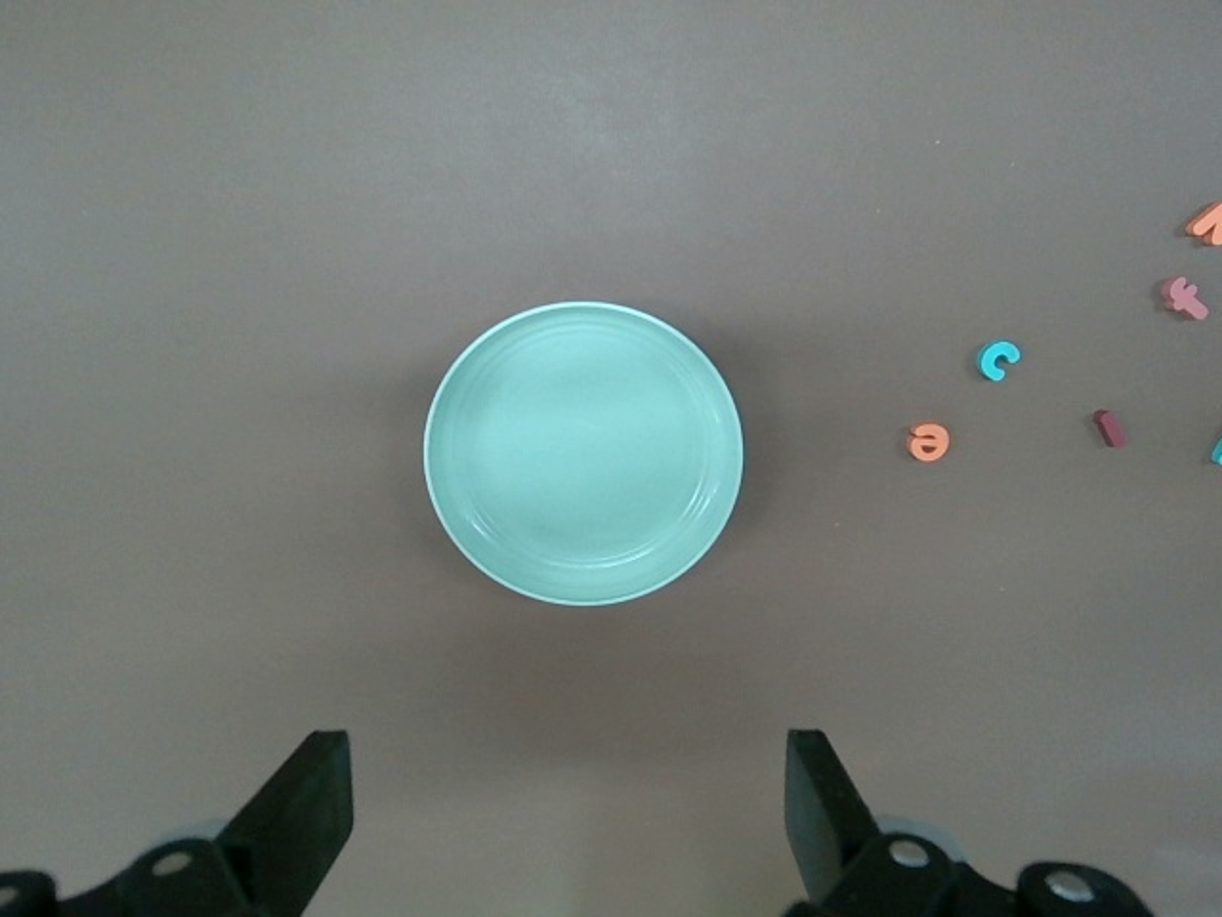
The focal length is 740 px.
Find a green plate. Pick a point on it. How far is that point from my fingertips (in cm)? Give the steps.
Where the fingertips would meet: at (570, 746), depth ≈ 16.4 cm
Green plate: at (583, 434), depth ≈ 47.7 cm
Ahead = object depth - fingertip depth = 47.7 - 16.4 = 31.3 cm
Right of the fingertips ≈ -1.1 cm
Down from the fingertips ≈ -8.3 cm
Total distance = √(ahead² + right² + down²) = √(31.3² + (-1.1)² + (-8.3)²) = 32.4 cm
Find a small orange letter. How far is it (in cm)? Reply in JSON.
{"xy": [930, 438], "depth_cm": 48.4}
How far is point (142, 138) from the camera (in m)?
0.42
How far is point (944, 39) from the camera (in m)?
0.42
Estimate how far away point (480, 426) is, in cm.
47.1
